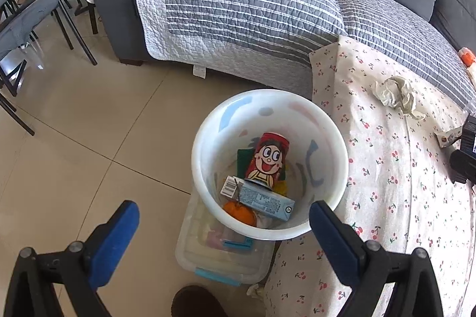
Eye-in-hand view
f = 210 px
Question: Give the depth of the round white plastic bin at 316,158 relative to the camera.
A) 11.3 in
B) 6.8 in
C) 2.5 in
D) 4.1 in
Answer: A

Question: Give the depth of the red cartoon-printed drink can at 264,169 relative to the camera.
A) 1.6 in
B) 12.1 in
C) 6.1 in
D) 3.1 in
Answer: B

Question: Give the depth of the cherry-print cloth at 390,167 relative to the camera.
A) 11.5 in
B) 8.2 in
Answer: B

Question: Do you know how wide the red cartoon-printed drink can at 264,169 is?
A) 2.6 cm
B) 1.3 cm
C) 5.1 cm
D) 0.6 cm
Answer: C

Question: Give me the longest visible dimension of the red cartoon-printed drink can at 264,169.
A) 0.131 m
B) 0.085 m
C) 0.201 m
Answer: B

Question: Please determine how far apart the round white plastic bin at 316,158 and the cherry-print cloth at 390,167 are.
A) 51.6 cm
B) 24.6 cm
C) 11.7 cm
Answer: C

